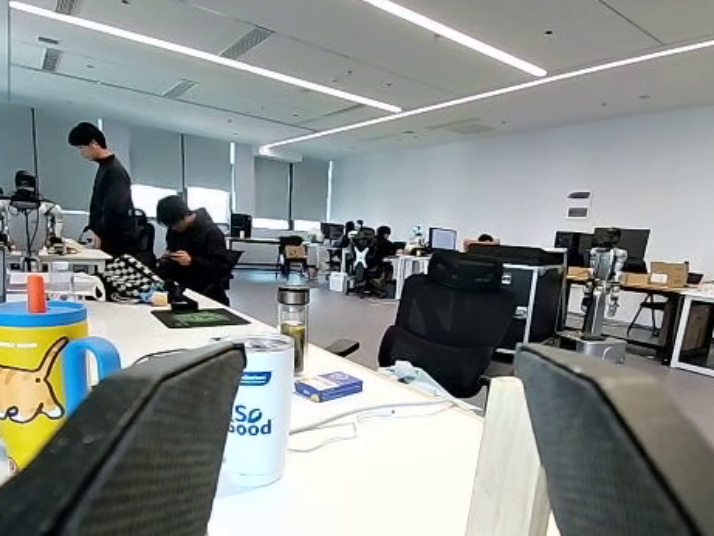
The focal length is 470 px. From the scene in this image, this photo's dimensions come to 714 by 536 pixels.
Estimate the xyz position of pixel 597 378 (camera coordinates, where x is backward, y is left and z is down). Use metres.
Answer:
(-0.067, -0.036, 0.017)

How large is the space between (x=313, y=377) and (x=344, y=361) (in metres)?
0.188

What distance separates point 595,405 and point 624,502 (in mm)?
13

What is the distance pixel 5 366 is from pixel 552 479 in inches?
20.42

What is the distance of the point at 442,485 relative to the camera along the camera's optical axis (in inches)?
21.34

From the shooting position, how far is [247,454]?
1.703ft

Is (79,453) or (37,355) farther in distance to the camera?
(37,355)

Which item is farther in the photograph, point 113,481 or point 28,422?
point 28,422

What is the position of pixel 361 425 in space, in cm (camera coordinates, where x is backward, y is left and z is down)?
(-71.2, -0.7, 24.8)

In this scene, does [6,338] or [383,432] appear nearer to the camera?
[6,338]

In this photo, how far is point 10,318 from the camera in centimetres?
44.3

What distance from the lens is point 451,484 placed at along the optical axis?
1.795 feet

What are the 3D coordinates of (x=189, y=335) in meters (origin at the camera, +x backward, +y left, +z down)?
(-1.224, 0.435, 0.178)

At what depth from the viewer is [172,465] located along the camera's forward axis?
0.068 m

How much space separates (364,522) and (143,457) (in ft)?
1.540

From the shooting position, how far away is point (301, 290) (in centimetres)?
92.6

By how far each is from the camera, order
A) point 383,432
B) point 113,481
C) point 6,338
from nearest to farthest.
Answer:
point 113,481 → point 6,338 → point 383,432

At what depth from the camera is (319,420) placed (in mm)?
718

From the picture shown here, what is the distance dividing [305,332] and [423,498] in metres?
0.489

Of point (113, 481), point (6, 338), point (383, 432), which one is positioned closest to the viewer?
point (113, 481)

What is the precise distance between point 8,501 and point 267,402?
485 mm

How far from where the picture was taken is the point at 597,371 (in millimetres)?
70

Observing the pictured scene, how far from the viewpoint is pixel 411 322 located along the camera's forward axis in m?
1.774
